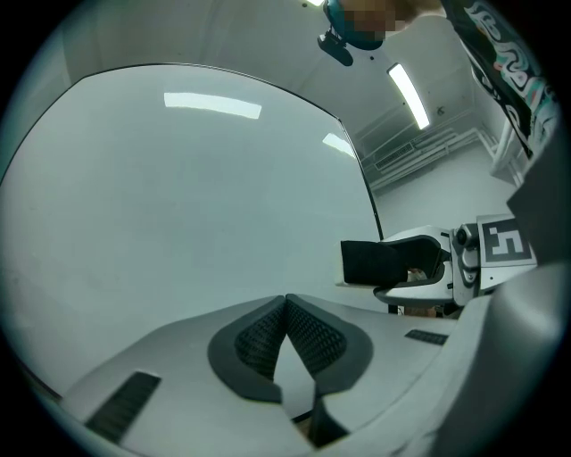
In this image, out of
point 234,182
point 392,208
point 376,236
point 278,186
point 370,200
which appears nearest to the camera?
point 234,182

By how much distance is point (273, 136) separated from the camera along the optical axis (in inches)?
9.85

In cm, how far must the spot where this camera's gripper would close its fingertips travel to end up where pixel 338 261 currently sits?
6.1

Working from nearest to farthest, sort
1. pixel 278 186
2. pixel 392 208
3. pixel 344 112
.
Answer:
1. pixel 278 186
2. pixel 344 112
3. pixel 392 208

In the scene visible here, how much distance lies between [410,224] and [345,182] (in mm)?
3432

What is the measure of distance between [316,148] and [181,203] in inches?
12.38

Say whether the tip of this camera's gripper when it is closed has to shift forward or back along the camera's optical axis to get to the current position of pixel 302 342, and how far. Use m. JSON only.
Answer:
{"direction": "back", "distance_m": 0.032}

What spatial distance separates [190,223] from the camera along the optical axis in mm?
141

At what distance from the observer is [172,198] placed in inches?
5.40

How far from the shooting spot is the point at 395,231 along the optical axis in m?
2.727

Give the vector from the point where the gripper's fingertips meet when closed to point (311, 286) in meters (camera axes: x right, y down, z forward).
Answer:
(0.031, 0.034, 0.080)

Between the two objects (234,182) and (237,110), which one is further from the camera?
(237,110)

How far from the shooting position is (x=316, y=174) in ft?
0.892

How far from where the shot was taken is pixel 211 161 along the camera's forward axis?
0.570 feet

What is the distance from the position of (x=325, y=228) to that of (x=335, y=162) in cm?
20.5

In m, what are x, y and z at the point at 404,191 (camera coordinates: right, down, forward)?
(2.913, -0.896, 2.610)

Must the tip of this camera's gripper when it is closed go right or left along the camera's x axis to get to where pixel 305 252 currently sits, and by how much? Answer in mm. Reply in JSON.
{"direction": "right", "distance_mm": 22}

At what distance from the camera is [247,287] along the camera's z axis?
0.494 ft

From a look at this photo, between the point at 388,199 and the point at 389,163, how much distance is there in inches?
38.06

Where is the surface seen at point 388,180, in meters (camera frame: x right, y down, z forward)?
(2.553, -1.174, 2.770)

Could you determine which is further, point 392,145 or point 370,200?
point 392,145

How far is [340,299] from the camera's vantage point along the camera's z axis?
207 millimetres

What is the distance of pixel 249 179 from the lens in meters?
0.195

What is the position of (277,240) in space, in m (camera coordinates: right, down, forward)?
(-0.011, 0.018, 0.187)

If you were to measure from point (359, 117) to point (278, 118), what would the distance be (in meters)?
2.857

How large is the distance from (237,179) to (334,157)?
281mm
